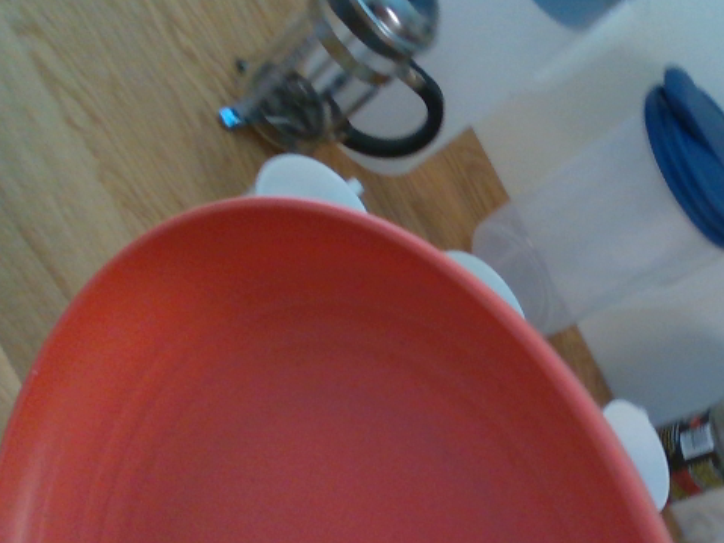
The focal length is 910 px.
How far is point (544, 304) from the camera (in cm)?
71.3
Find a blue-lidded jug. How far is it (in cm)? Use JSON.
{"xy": [643, 212], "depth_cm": 64.3}
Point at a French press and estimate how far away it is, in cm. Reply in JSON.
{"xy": [346, 44], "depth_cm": 56.2}
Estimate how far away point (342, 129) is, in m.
0.63
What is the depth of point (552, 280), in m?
0.70
